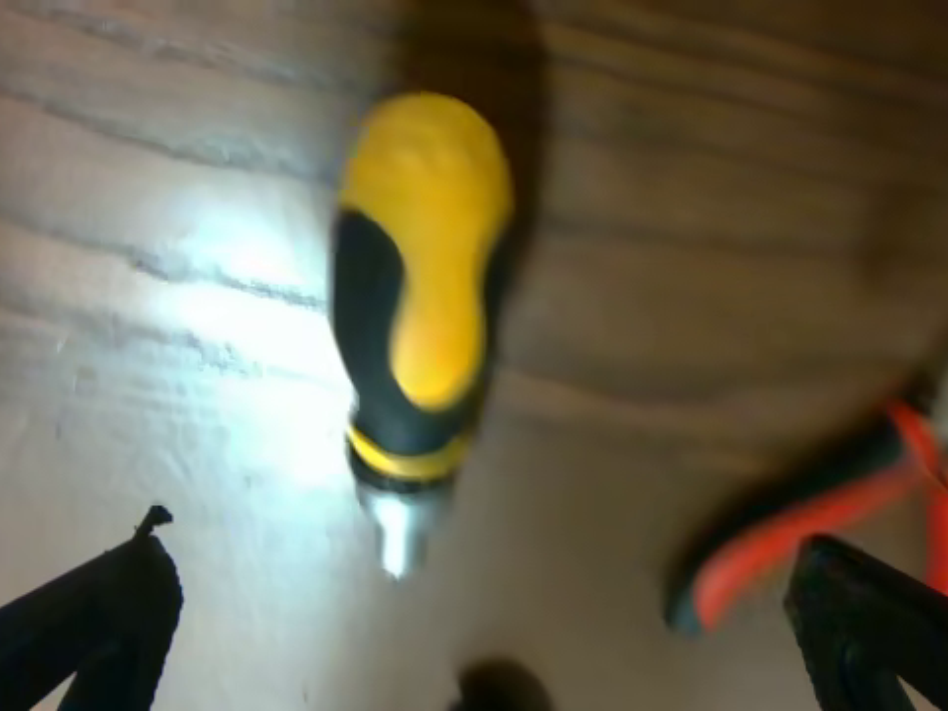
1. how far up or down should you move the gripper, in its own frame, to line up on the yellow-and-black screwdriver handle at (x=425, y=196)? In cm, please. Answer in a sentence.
Move the gripper 5.3 centimetres up.
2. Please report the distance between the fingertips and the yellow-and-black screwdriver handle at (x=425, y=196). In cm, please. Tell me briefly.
Looks like 5.8 centimetres.
